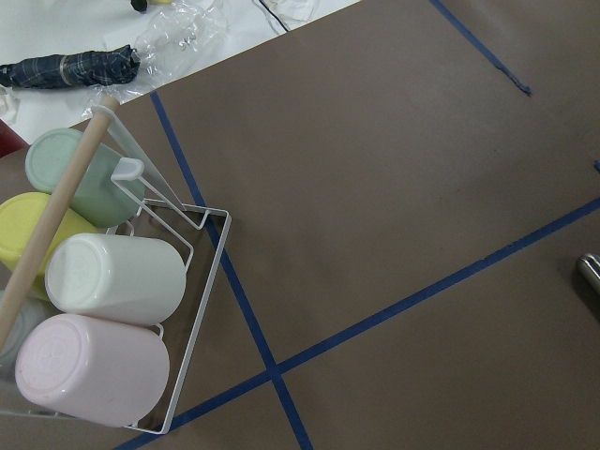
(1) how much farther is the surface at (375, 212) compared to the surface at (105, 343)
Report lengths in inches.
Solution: 7.3 in
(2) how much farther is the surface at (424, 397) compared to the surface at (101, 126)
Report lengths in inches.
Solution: 2.3 in
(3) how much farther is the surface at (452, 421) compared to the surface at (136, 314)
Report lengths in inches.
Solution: 2.3 in
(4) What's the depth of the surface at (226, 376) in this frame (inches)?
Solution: 16.4 in
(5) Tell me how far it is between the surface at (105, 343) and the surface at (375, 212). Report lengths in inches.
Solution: 11.6 in
